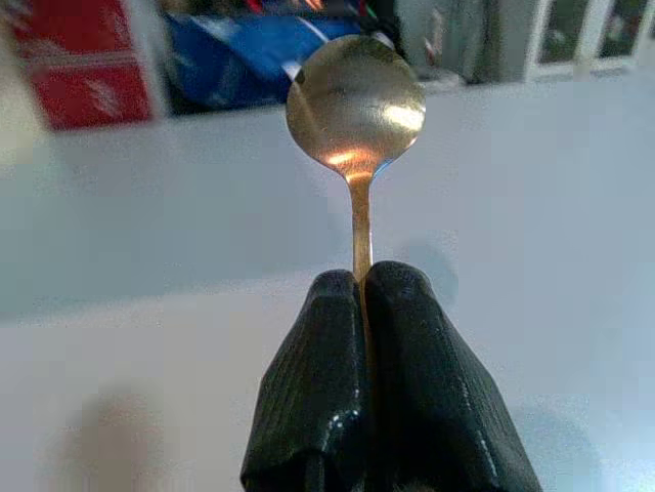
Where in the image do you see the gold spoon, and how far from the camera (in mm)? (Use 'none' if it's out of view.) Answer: (354, 99), 131 mm
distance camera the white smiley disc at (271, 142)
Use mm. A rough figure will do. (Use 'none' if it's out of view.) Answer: none
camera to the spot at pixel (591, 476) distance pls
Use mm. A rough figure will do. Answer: approx. 153 mm
